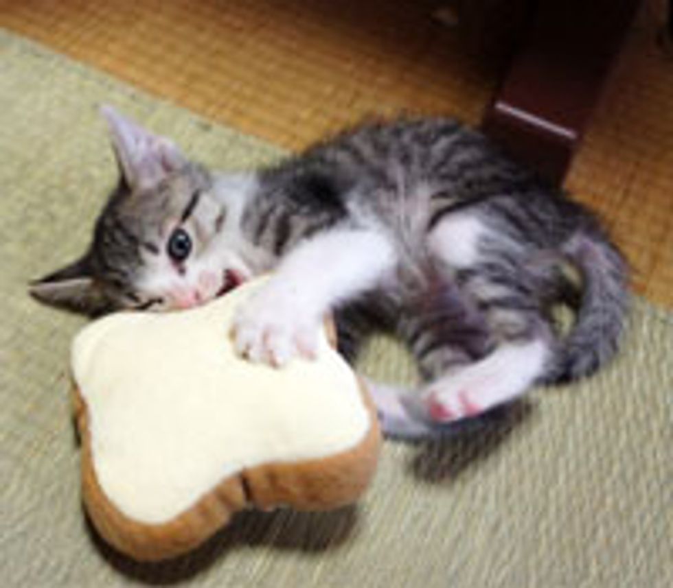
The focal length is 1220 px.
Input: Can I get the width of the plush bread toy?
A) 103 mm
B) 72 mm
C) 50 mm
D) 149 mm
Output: A) 103 mm
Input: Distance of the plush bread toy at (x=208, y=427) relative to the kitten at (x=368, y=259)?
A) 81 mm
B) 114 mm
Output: B) 114 mm
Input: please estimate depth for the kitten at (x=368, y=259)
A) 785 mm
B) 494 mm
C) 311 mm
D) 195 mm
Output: B) 494 mm
